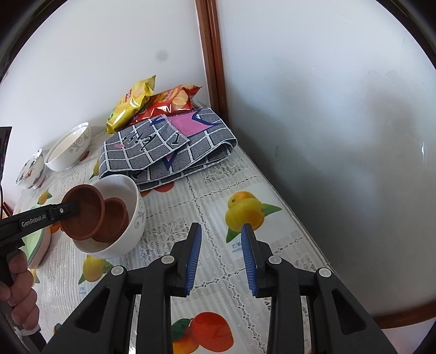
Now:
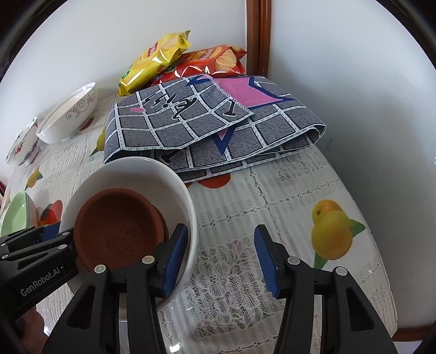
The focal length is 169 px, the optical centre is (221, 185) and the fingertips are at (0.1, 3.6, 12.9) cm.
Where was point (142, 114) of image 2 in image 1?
[121, 148]
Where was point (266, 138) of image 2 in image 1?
[194, 155]
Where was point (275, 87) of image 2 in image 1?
[211, 116]
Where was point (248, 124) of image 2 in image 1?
[186, 148]
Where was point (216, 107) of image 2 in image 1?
[167, 139]
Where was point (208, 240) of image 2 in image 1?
[157, 221]
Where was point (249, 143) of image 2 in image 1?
[184, 161]
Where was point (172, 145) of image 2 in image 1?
[138, 167]
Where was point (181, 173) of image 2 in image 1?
[143, 184]
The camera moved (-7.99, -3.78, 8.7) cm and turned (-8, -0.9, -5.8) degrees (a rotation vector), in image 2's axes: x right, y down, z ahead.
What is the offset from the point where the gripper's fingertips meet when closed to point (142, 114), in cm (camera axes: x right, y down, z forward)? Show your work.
Same point in image 1: (121, 148)
Lens distortion: too large to triangulate
Depth ≈ 19.5 cm
Right of the camera ≈ -10.8 cm
Down from the camera ≈ -9.7 cm
Offset = (right, down, depth) − fingertips = (-10.8, -9.7, 19.5) − (0.1, 3.6, 12.9) = (-10.9, -13.3, 6.6) cm
Would the fingertips close on that exact spot? no
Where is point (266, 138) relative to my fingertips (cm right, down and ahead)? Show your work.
Same point in image 1: (194, 155)
Lens distortion: small
Without the rotation = (194, 155) rotated by (8, 0.9, 5.8) degrees = (200, 127)
Disparity in x = 200 − 266 = -66 px
Pixels from centre = 200 − 221 = -21 px
Depth = (focal length × move right − pixels from centre × move ahead) ÷ disparity = (169 × (-7.99) − (-21) × 8.7) ÷ (-66) = (-1350.31 − (-182.7)) ÷ (-66) = -1167.61 ÷ (-66) = 17.7 cm
Right of the camera ≈ 5.0 cm
Down from the camera ≈ -5.3 cm
Offset = (right, down, depth) − fingertips = (5.0, -5.3, 17.7) − (0.1, 3.6, 12.9) = (4.9, -8.9, 4.8) cm
Would the fingertips close on that exact spot? no
